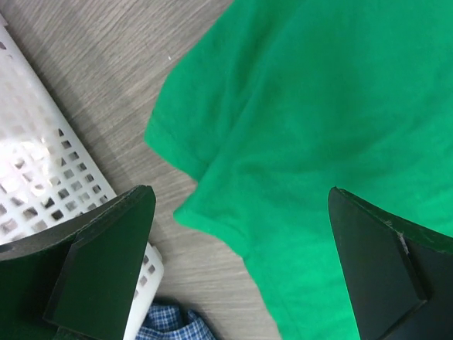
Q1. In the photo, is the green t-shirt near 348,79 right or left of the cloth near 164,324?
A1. Right

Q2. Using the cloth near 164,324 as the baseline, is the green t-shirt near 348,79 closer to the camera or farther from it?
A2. Closer

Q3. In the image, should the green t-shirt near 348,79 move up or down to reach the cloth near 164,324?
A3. Down

